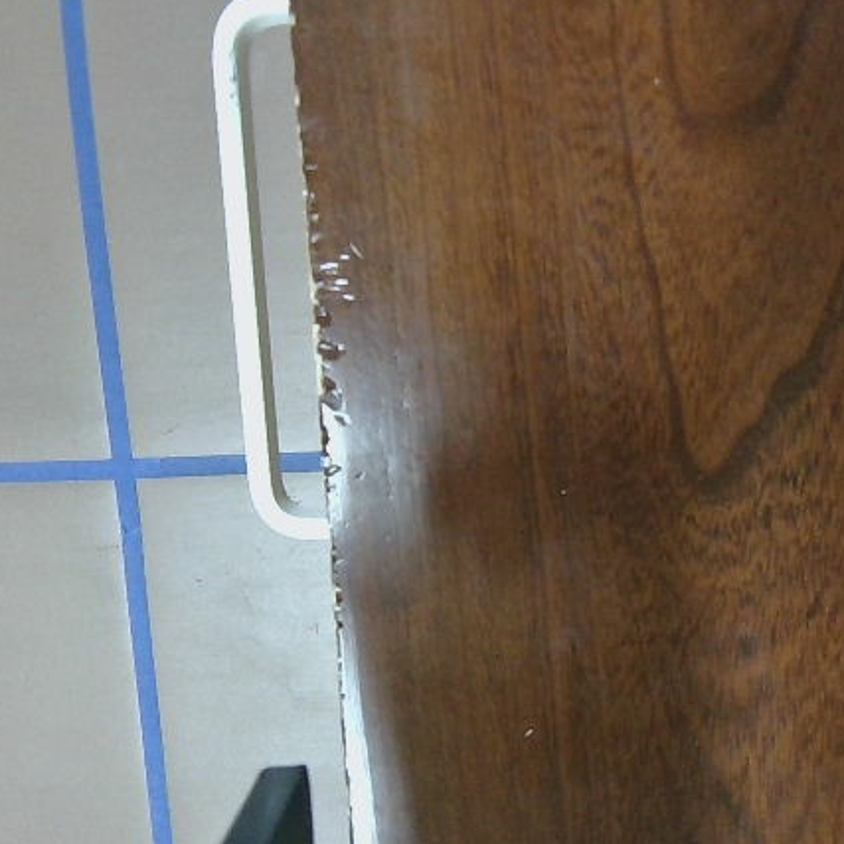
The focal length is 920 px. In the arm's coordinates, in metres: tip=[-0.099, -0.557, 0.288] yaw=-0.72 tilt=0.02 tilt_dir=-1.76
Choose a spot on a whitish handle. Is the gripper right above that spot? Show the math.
Whitish handle: at (248, 271)
Where the gripper would land: (560, 630)
Error right in the picture ~ -0.091 m
Error up in the picture ~ 0.099 m
Picture right, in the arm's axes = (cos(yaw), sin(yaw)) = (cos(-0.72), sin(-0.72)) = (0.752, -0.659)
Picture up, in the arm's axes = (-sin(yaw), cos(yaw)) = (0.659, 0.752)
Move = error right * picture right + error up * picture up = -0.091 * (0.752, -0.659) + 0.099 * (0.659, 0.752) = (-0.003, 0.134) m
New position = tip + move = (-0.099, -0.557) + (-0.003, 0.134) = (-0.102, -0.423) m
Distance to move = sqrt((-0.003)**2 + 0.134**2) = 0.134 m
Lined up (within 0.02 m)? 0.134 >= 0.02, so no
